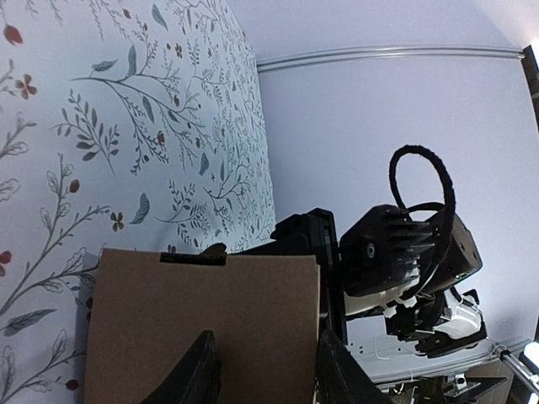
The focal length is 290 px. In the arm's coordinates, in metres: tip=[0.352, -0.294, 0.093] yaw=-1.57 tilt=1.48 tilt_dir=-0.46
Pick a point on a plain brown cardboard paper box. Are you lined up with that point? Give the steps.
Plain brown cardboard paper box: pixel (257, 302)
Where the gripper would land if lowered vertically: (253, 346)
Offset right in the image ≈ -0.001 m
Offset up in the image ≈ 0.017 m
Image right, in the arm's axes = (cos(yaw), sin(yaw)) = (cos(-1.57), sin(-1.57)) = (0.001, -1.000)
Image up, in the arm's axes = (-sin(yaw), cos(yaw)) = (1.000, 0.001)
Move = offset right × image right + offset up × image up = -0.001 × (0.001, -1.000) + 0.017 × (1.000, 0.001) = (0.017, 0.001) m
New position = tip + move = (0.352, -0.294) + (0.017, 0.001) = (0.369, -0.293) m
Length of the move = √(0.017² + 0.001²) = 0.017 m
Lined up (within 0.02 m)? 0.017 < 0.02, so yes
